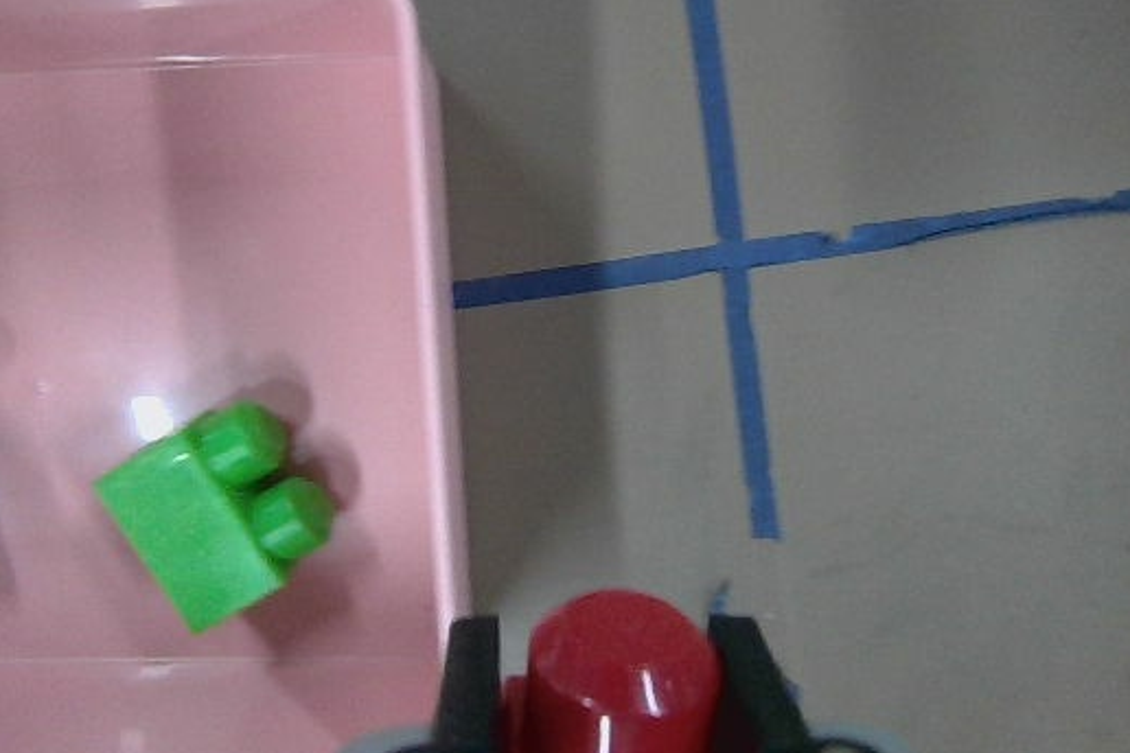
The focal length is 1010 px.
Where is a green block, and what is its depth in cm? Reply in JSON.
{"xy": [200, 504], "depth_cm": 31.7}
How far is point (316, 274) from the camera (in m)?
0.339
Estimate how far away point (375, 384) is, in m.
0.342
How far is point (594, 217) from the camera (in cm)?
33.3
